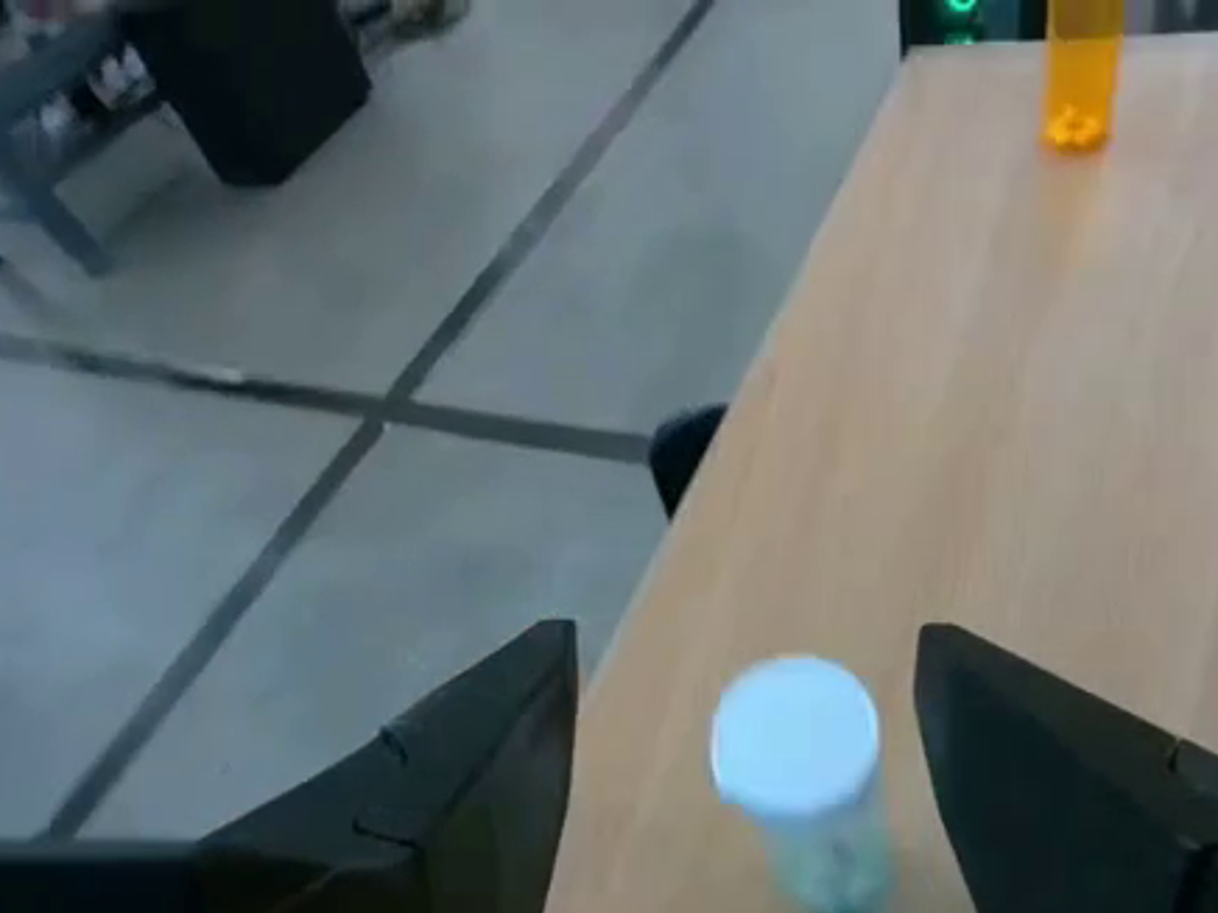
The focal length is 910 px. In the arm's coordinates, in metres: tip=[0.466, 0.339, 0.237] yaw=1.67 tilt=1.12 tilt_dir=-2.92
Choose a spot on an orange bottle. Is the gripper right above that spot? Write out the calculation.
Orange bottle: at (1062, 110)
Spot straight below the gripper: (807, 783)
Error right in the image ≈ 0.109 m
Error up in the image ≈ 0.253 m
Image right, in the arm's axes = (cos(yaw), sin(yaw)) = (cos(1.67), sin(1.67)) = (-0.099, 0.995)
Image up, in the arm's axes = (-sin(yaw), cos(yaw)) = (-0.995, -0.099)
Move = error right × image right + error up × image up = 0.109 × (-0.099, 0.995) + 0.253 × (-0.995, -0.099) = (-0.263, 0.083) m
New position = tip + move = (0.466, 0.339) + (-0.263, 0.083) = (0.203, 0.422) m
Distance to move = √((-0.263)² + 0.083²) = 0.276 m
Lined up (within 0.02 m)? 0.276 ≥ 0.02, so no
